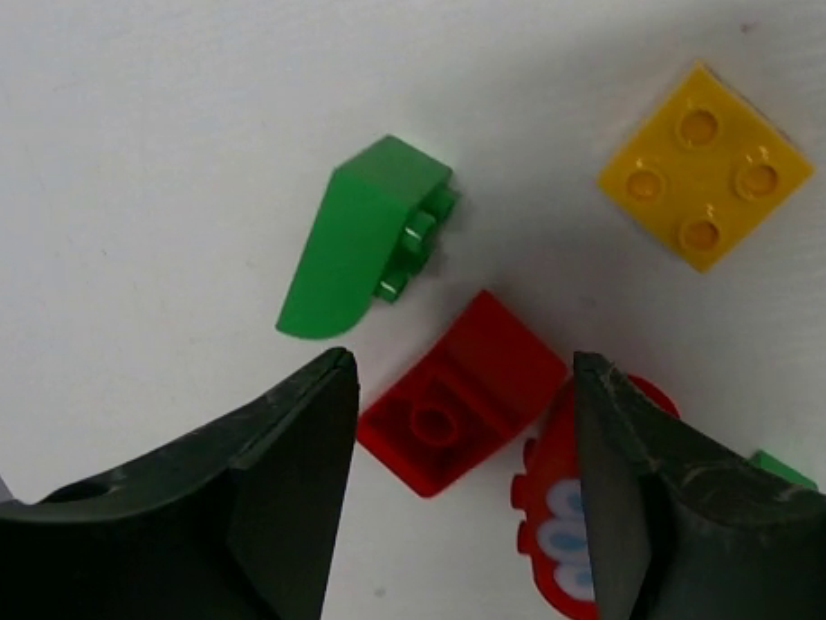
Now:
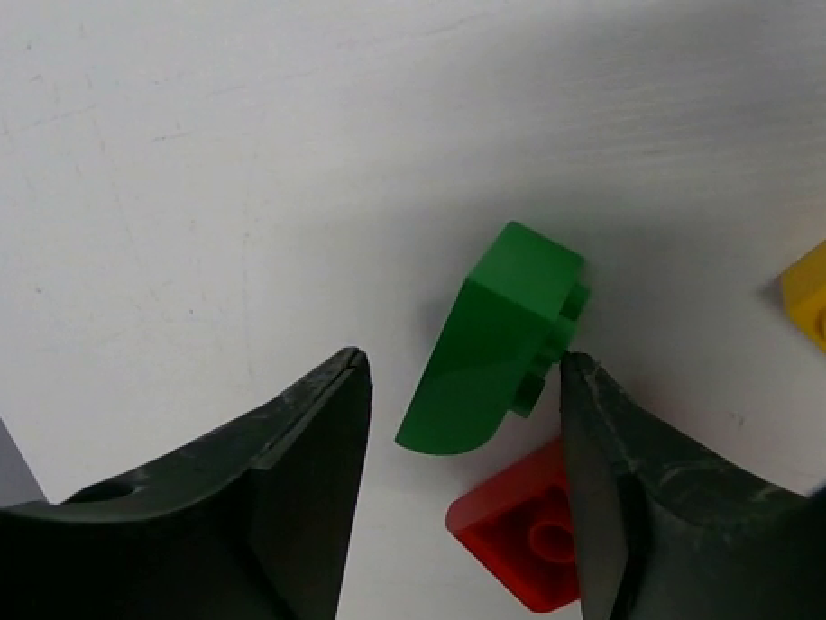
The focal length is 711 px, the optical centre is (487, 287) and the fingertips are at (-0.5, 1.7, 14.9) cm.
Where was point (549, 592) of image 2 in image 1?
[435, 477]
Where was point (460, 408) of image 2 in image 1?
[332, 294]
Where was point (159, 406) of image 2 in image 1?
[86, 351]
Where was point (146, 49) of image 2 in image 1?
[40, 3]
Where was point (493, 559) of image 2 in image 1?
[384, 449]
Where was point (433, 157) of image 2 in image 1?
[299, 76]
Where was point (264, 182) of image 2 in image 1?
[155, 118]
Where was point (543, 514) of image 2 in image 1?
[422, 399]
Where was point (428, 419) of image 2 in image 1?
[304, 305]
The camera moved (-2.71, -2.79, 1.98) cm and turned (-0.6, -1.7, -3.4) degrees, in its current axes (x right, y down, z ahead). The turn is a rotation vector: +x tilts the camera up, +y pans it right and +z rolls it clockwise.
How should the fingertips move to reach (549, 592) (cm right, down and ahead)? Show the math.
Match in image 1: (435, 477)
Lens distortion: small
Without the rotation = (435, 477) rotated by (0.6, 1.7, 3.4) degrees = (445, 466)
Parallax in y = 466 - 592 = -126 px
Pixels from centre = 466 - 287 = 179 px
Depth = (focal length * move down - pixels from centre * move ahead) / parallax = (711 * (-2.79) - 179 * 1.98) / (-126) = (-1983.69 - 354.42) / (-126) = -2338.11 / (-126) = 18.6 cm
Right of the camera = (x - centre x) * depth / focal length = (549 - 487) * 18.6 / 711 = 1.6 cm
Down from the camera = (y - centre y) * depth / focal length = (592 - 287) * 18.6 / 711 = 8.0 cm
From the fingertips = (right, down, depth) - fingertips = (1.6, 8.0, 18.6) - (-0.5, 1.7, 14.9) = (2.1, 6.3, 3.7) cm
Between the fingers? no
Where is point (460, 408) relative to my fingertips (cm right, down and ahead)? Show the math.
Match in image 1: (332, 294)
Lens distortion: small
Without the rotation = (332, 294) rotated by (0.6, 1.7, 3.4) degrees = (354, 278)
Parallax in y = 278 - 408 = -130 px
Pixels from centre = 278 - 287 = -9 px
Depth = (focal length * move down - pixels from centre * move ahead) / parallax = (711 * (-2.79) - (-9) * 1.98) / (-130) = (-1983.69 - (-17.82)) / (-130) = -1965.87 / (-130) = 15.1 cm
Right of the camera = (x - centre x) * depth / focal length = (460 - 487) * 15.1 / 711 = -0.6 cm
Down from the camera = (y - centre y) * depth / focal length = (408 - 287) * 15.1 / 711 = 2.6 cm
From the fingertips = (right, down, depth) - fingertips = (-0.6, 2.6, 15.1) - (-0.5, 1.7, 14.9) = (-0.1, 0.9, 0.2) cm
Between the fingers? yes
